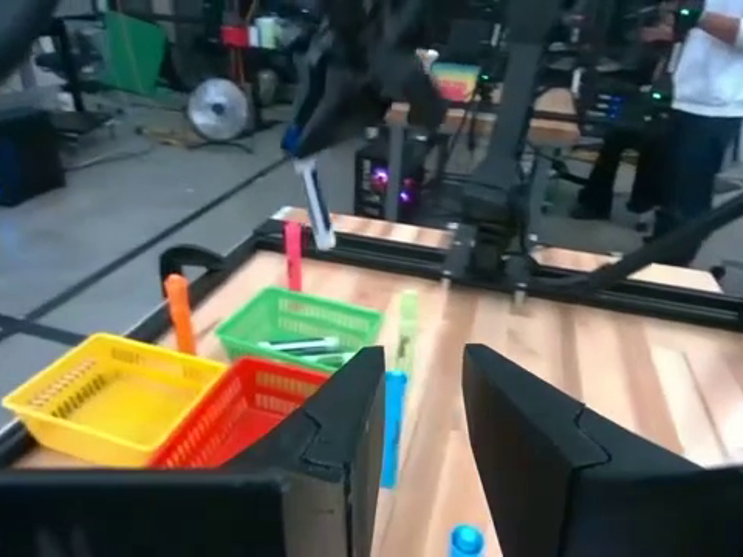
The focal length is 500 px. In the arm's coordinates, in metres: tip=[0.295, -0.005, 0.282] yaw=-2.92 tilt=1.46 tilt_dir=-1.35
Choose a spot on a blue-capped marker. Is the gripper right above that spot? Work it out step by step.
Blue-capped marker: pixel (466, 533)
Where the gripper would land: below the image
Error right in the image ≈ 0.038 m
Error up in the image ≈ 0.091 m
Image right, in the arm's axes = (cos(yaw), sin(yaw)) = (cos(-2.92), sin(-2.92)) = (-0.976, -0.220)
Image up, in the arm's axes = (-sin(yaw), cos(yaw)) = (0.220, -0.976)
Move = error right × image right + error up × image up = 0.038 × (-0.976, -0.220) + 0.091 × (0.220, -0.976) = (-0.017, -0.097) m
Goal = tip + move = (0.295, -0.005) + (-0.017, -0.097) = (0.278, -0.102) m
Distance to move = √((-0.017)² + (-0.097)²) = 0.098 m
Lined up (within 0.02 m)? 0.098 ≥ 0.02, so no
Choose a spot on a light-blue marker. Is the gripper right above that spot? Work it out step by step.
Light-blue marker: pixel (401, 381)
Where the gripper would land: below the image
Error right in the image ≈ 0.006 m
Error up in the image ≈ 0.218 m
Image right, in the arm's axes = (cos(yaw), sin(yaw)) = (cos(-2.92), sin(-2.92)) = (-0.976, -0.220)
Image up, in the arm's axes = (-sin(yaw), cos(yaw)) = (0.220, -0.976)
Move = error right × image right + error up × image up = 0.006 × (-0.976, -0.220) + 0.218 × (0.220, -0.976) = (0.042, -0.214) m
Goal = tip + move = (0.295, -0.005) + (0.042, -0.214) = (0.337, -0.219) m
Distance to move = √(0.042² + (-0.214)²) = 0.218 m
Lined up (within 0.02 m)? 0.218 ≥ 0.02, so no
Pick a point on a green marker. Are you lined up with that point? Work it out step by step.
Green marker: pixel (407, 299)
Where the gripper would land: below the image
Error right in the image ≈ 0.014 m
Error up in the image ≈ 0.337 m
Image right, in the arm's axes = (cos(yaw), sin(yaw)) = (cos(-2.92), sin(-2.92)) = (-0.976, -0.220)
Image up, in the arm's axes = (-sin(yaw), cos(yaw)) = (0.220, -0.976)
Move = error right × image right + error up × image up = 0.014 × (-0.976, -0.220) + 0.337 × (0.220, -0.976) = (0.060, -0.332) m
Goal = tip + move = (0.295, -0.005) + (0.060, -0.332) = (0.355, -0.337) m
Distance to move = √(0.060² + (-0.332)²) = 0.337 m
Lined up (within 0.02 m)? 0.337 ≥ 0.02, so no
